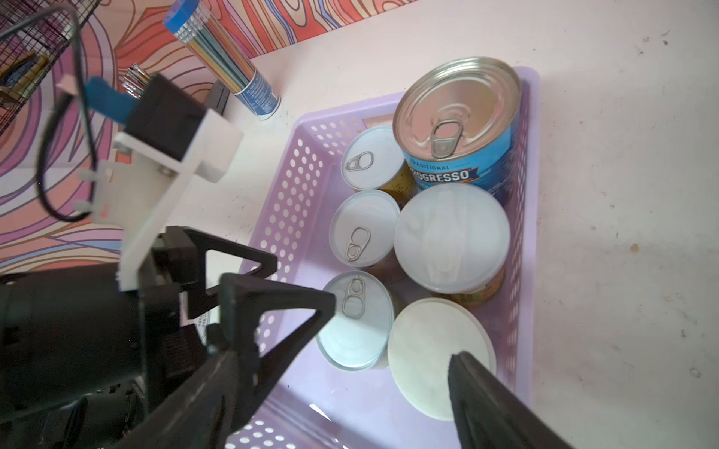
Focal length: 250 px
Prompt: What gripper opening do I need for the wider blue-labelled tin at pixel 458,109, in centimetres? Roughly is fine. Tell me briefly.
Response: For the wider blue-labelled tin at pixel 458,109, the width is 9 cm.

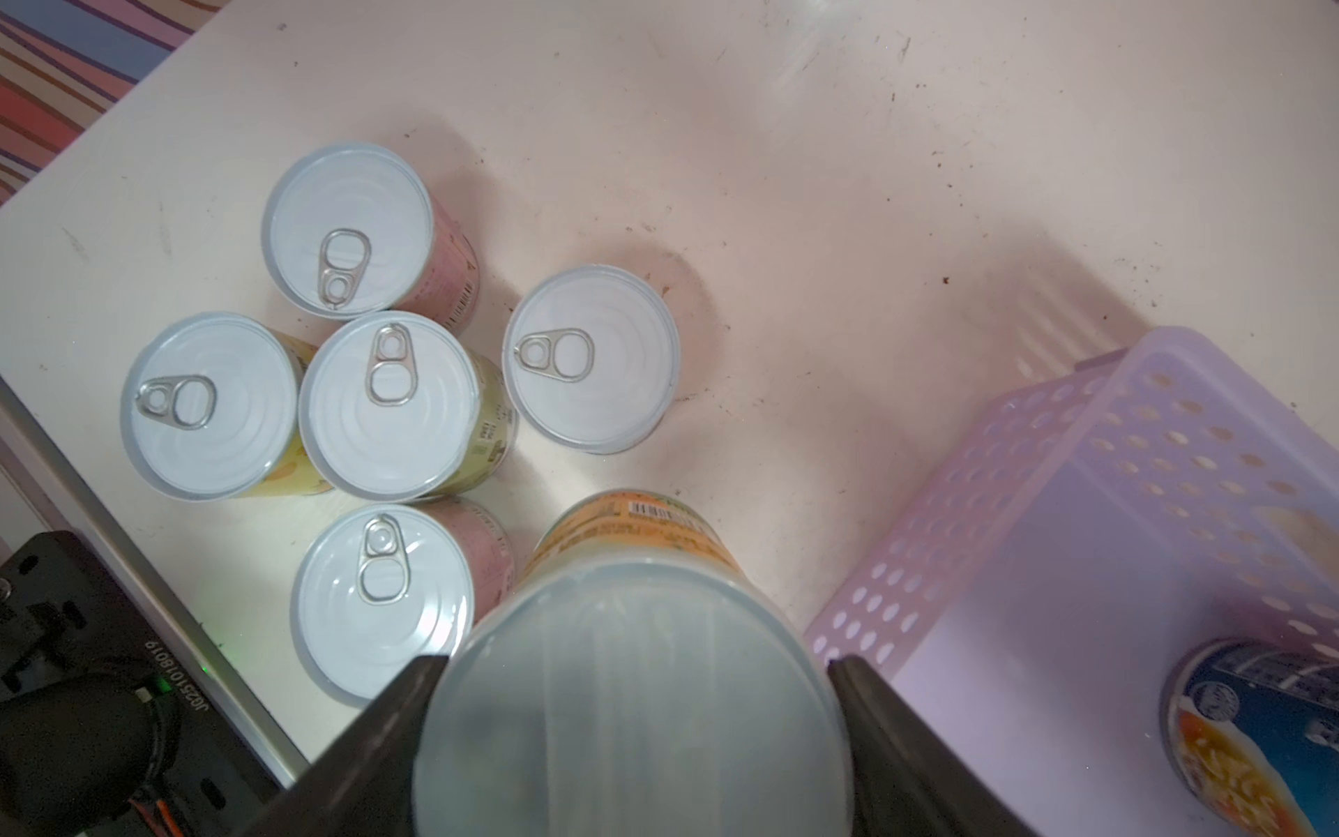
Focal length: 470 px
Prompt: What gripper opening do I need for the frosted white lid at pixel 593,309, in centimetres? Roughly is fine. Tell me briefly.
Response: For the frosted white lid at pixel 593,309, the width is 7 cm.

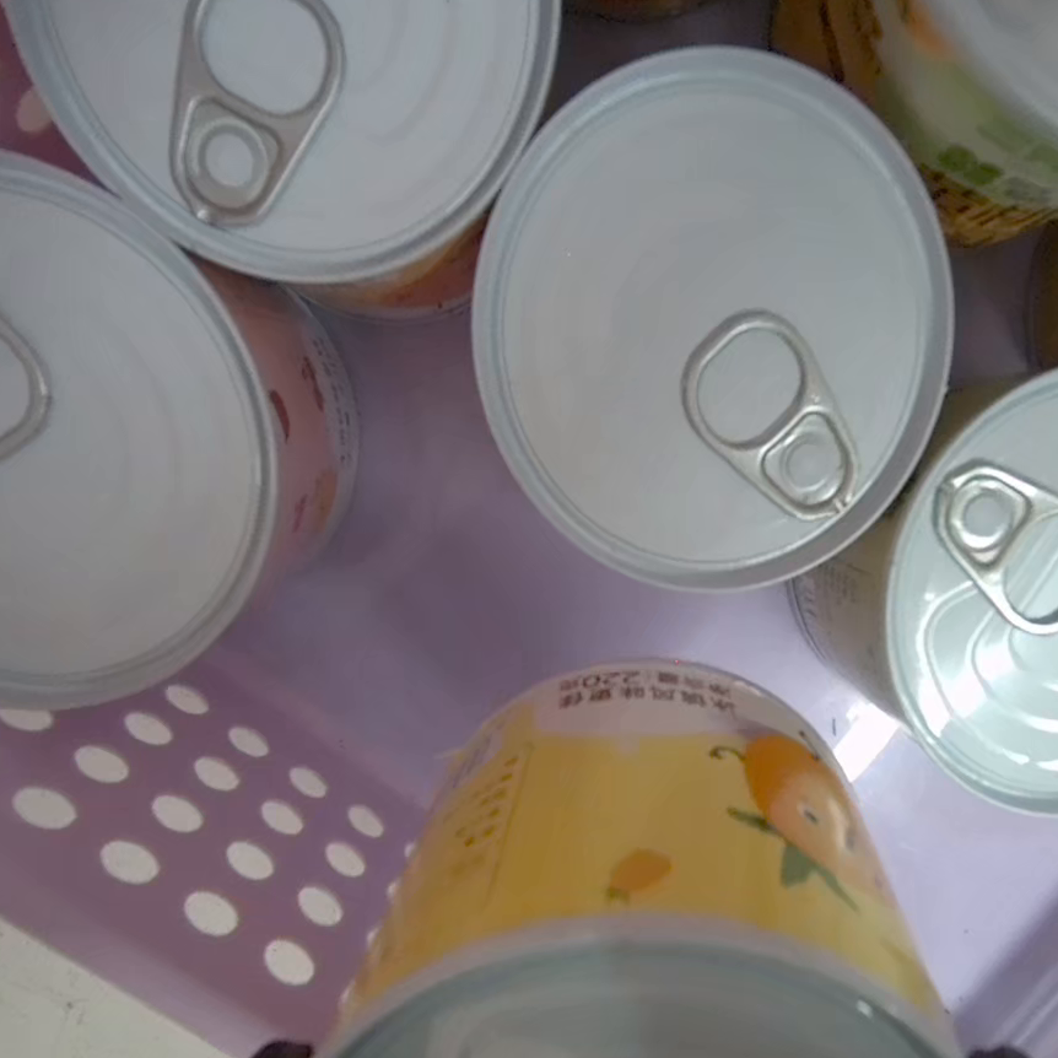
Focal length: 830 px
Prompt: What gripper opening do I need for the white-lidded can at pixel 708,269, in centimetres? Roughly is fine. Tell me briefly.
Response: For the white-lidded can at pixel 708,269, the width is 8 cm.

